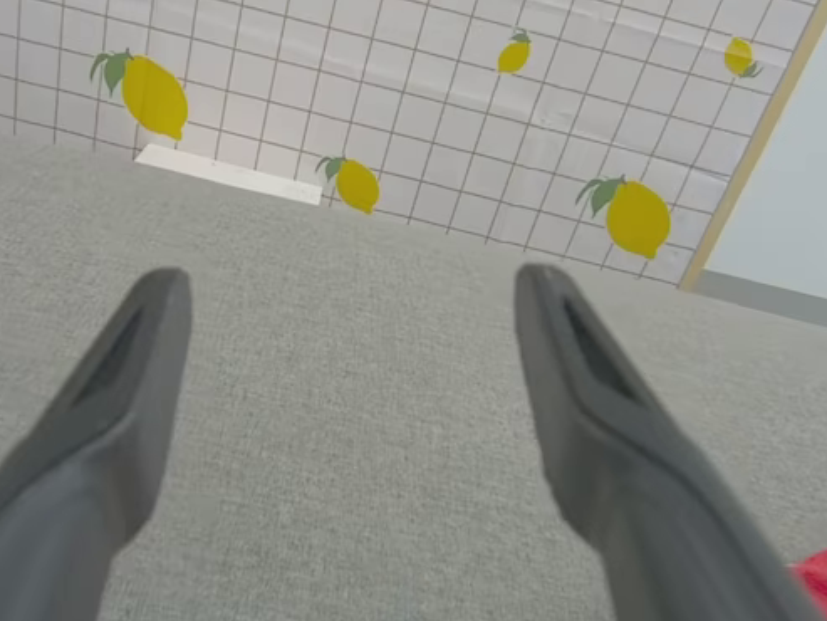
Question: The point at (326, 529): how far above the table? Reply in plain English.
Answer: Measured up from the table, the point at (326, 529) is at 0 inches.

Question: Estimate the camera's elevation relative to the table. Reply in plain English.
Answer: The camera is 8 inches above the table.

